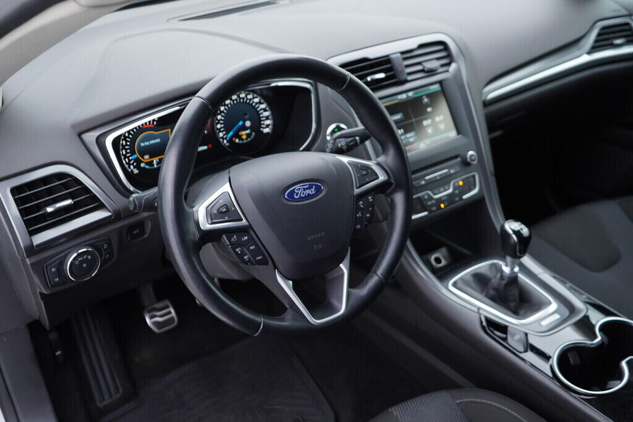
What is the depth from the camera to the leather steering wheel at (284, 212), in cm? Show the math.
Edges: (286, 54), (284, 333)
Physical span across the view ~ 38.5 cm
Apparent span = sqrt((286 - 284)**2 + (333 - 54)**2) = 279 px
Focal length ~ 630 px
Depth = focal length * physical span / apparent span = 630 * 38.5 / 279 = 86.9 cm
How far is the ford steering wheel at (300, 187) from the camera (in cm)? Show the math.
Edges: (286, 54), (284, 333)
Physical span across the view ~ 38.5 cm
Apparent span = sqrt((286 - 284)**2 + (333 - 54)**2) = 279 px
Depth = focal length * physical span / apparent span = 630 * 38.5 / 279 = 86.9 cm
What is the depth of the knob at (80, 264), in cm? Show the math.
Edges: (64, 264), (100, 264)
Physical span across the view ~ 5.1 cm
Apparent span = 100 - 64 = 36 px
Depth = focal length * physical span / apparent span = 630 * 5.1 / 36 = 89.2 cm
